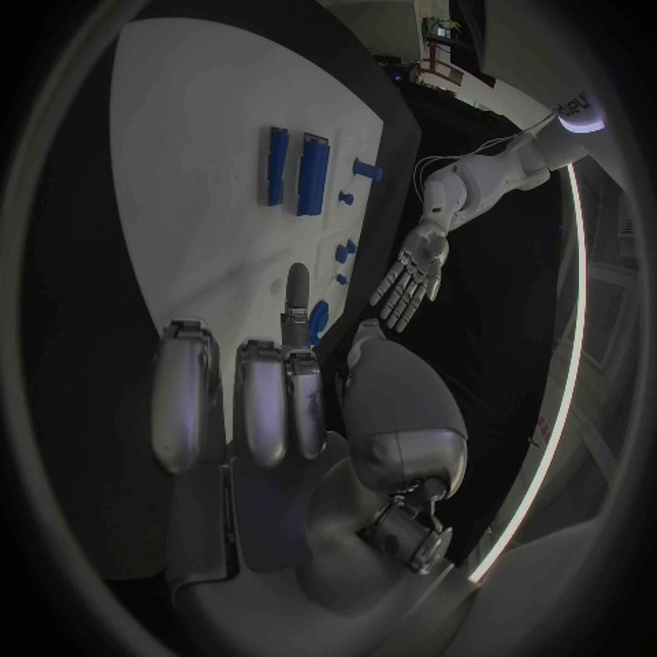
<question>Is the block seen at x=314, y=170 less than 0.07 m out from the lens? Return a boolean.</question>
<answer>False</answer>
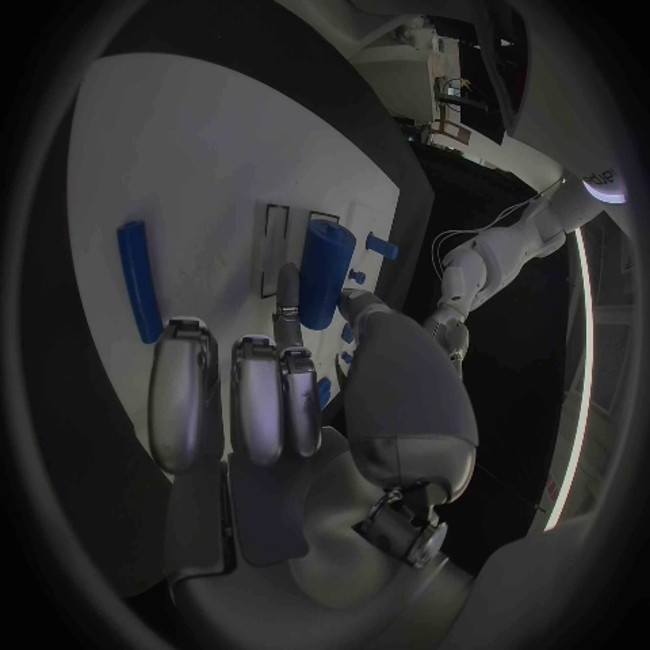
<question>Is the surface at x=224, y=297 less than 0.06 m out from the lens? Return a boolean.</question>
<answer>False</answer>
